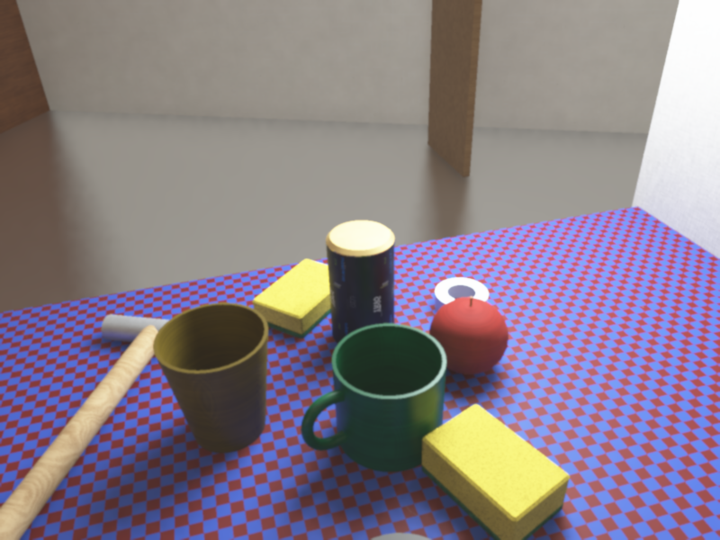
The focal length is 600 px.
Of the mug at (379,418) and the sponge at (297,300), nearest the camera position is the mug.
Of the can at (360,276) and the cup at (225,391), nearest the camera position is the cup.
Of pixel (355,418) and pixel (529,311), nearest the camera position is pixel (355,418).
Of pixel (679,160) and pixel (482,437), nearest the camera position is pixel (482,437).
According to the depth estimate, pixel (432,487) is 470 mm from the camera.
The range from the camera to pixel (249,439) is 508 mm.
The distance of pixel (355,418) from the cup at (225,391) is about 103 mm.
